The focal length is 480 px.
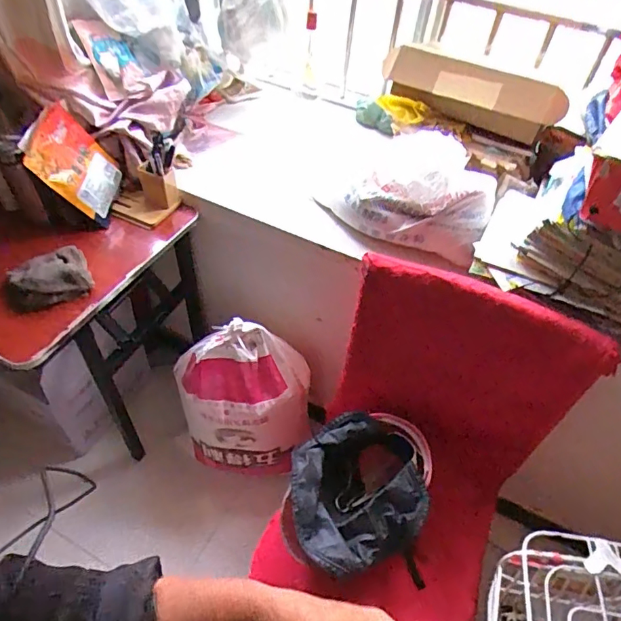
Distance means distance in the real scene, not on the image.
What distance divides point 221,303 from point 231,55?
730 millimetres

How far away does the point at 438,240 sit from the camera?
1025 mm

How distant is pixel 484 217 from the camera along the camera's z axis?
0.988 meters

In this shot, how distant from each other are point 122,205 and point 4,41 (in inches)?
13.95

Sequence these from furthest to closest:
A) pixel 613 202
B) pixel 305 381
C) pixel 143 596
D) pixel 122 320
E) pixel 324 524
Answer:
pixel 122 320, pixel 305 381, pixel 324 524, pixel 613 202, pixel 143 596

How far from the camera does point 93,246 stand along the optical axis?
1.127 m

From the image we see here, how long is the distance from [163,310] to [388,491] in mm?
767

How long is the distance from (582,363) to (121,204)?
98.6 centimetres

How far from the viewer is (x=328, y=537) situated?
34.34 inches

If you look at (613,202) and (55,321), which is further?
(55,321)

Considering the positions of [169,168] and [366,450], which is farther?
[169,168]

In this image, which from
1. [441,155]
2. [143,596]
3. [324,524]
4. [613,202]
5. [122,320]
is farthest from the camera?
[122,320]

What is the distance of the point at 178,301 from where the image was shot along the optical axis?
51.52 inches

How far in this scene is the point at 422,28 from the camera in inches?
49.84

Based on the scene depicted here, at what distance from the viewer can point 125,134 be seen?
1044 mm

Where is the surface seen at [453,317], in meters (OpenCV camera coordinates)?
(0.275, 0.014, 0.927)

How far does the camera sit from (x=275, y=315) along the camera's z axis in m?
1.338

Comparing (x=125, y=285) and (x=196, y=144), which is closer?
(x=125, y=285)

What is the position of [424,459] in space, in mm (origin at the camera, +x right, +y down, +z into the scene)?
(222, 289, 939)

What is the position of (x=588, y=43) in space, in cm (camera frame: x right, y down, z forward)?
(64.9, -62.4, 112.6)

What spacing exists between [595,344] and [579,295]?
0.393 feet

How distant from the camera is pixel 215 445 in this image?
50.12 inches

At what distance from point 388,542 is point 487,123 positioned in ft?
2.934
